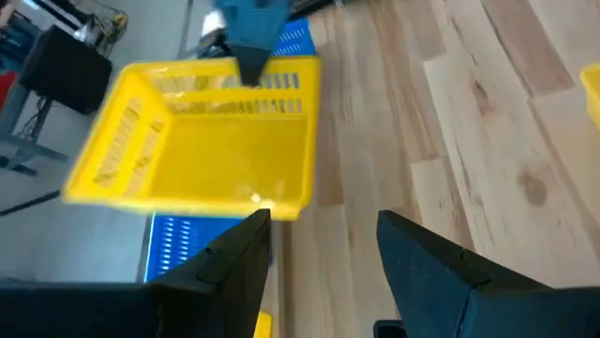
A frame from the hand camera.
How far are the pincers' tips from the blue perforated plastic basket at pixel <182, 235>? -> 14.2 in
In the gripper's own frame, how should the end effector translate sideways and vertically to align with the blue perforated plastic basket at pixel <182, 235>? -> 7.0 in left / 6.7 in down
